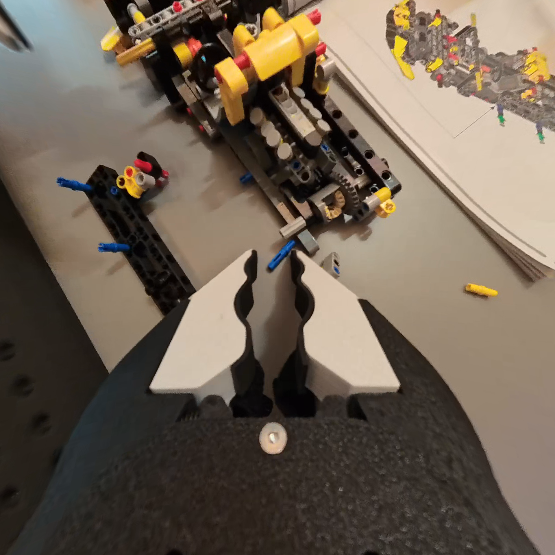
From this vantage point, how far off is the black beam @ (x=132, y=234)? approx. 142 millimetres
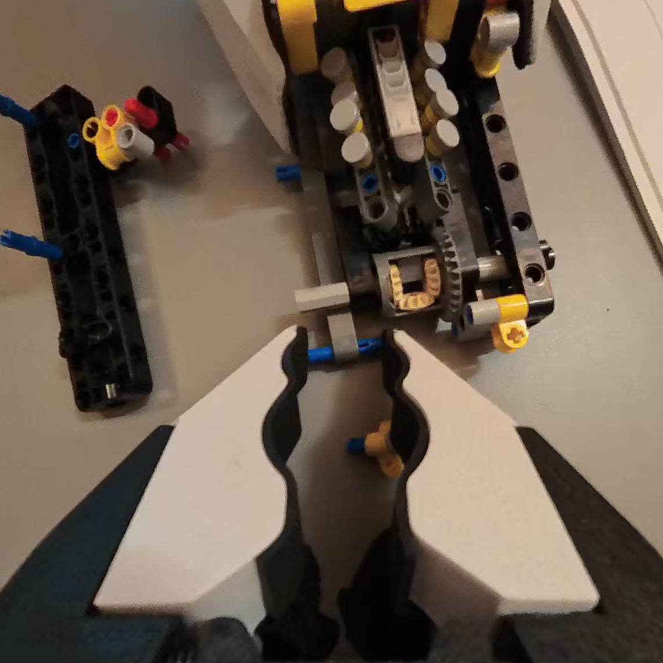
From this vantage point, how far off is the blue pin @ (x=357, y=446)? approx. 139 millimetres
